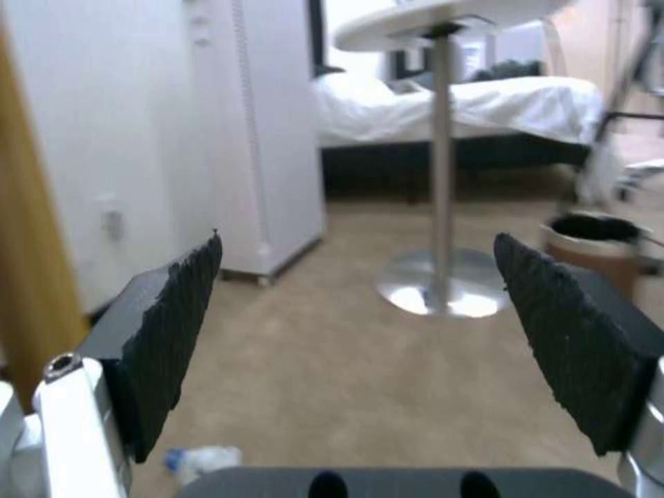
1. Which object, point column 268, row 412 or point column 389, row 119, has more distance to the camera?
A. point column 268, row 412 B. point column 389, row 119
B.
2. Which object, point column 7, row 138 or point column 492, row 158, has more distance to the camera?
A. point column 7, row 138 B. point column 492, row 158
B.
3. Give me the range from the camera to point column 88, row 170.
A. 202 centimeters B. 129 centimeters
B.
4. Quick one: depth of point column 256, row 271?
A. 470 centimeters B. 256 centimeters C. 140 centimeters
C.
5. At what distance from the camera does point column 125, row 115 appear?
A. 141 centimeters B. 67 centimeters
A.
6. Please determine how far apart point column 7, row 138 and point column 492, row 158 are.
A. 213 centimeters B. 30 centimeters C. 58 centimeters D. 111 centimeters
A.
